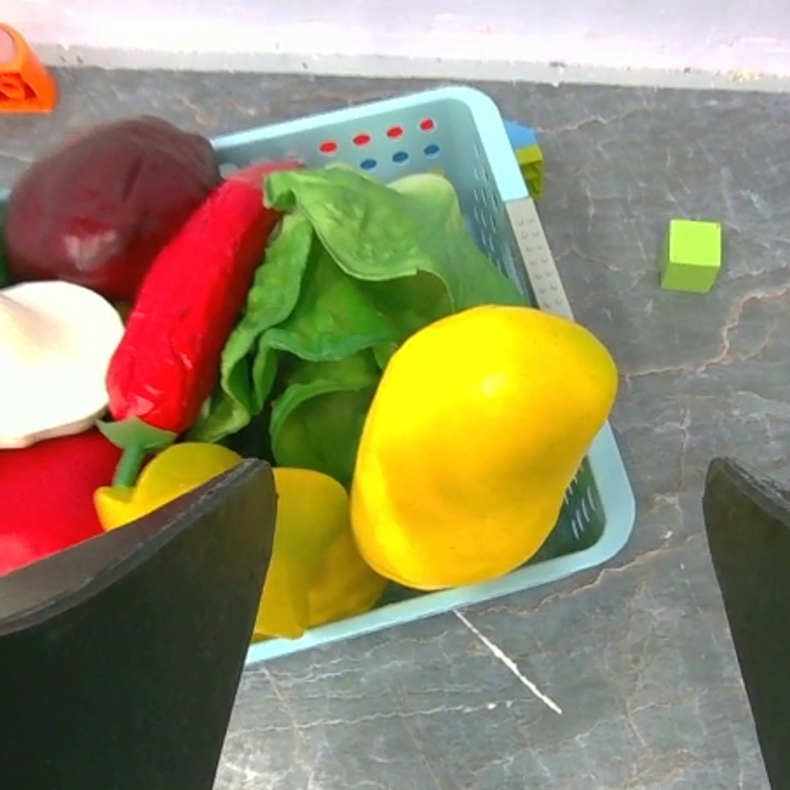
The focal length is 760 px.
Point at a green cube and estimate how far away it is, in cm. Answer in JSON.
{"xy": [693, 245], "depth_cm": 35.8}
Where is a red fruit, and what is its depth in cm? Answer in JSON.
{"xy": [20, 499], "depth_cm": 21.0}
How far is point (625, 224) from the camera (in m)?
0.394
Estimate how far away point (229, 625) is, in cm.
12.2
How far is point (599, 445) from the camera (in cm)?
25.8
